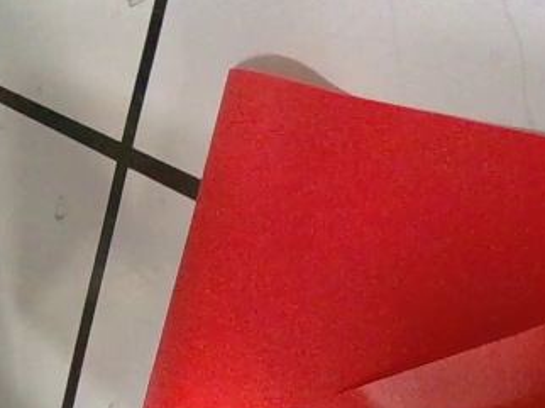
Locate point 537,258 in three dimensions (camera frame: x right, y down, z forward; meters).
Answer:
(0.031, 0.006, 0.075)

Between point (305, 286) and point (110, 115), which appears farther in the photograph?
point (110, 115)

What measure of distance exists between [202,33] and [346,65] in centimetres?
3.4

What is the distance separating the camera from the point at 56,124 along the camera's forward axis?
0.503 ft

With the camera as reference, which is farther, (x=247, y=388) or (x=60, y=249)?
(x=60, y=249)

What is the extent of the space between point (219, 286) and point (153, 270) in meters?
0.02

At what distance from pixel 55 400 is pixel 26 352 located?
0.02 metres

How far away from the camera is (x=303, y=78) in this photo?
0.10 metres

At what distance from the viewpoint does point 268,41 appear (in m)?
0.11

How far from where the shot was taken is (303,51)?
0.10 metres

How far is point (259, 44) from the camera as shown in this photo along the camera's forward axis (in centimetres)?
11.2

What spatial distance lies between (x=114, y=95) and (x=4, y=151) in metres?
0.04

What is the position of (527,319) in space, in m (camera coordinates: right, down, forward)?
(0.030, 0.014, 0.076)

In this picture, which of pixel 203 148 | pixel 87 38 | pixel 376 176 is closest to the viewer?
pixel 376 176

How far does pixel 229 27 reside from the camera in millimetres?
117

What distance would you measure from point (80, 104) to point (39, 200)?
0.03 metres

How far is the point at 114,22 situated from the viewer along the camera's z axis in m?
0.14

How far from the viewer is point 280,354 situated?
0.333ft

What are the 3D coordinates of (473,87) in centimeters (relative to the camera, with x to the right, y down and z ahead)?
(2.6, -1.5, 8.5)

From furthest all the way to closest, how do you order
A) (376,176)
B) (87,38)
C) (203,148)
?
(87,38) > (203,148) > (376,176)

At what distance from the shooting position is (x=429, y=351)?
3.32 inches

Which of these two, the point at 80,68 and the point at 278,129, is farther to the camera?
the point at 80,68

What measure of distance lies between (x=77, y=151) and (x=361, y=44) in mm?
74
